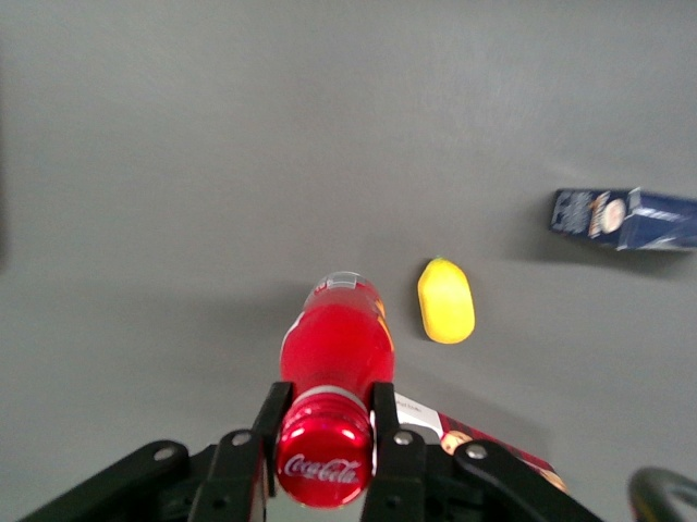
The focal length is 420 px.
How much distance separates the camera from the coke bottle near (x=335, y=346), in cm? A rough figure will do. roughly 16 cm
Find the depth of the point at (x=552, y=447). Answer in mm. roughly 440 mm
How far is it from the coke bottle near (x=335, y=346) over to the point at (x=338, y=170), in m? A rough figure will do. roughly 0.27 m
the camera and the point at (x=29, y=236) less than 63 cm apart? yes
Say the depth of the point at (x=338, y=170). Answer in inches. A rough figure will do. roughly 16 in
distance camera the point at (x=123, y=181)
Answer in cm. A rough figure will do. roughly 40 cm
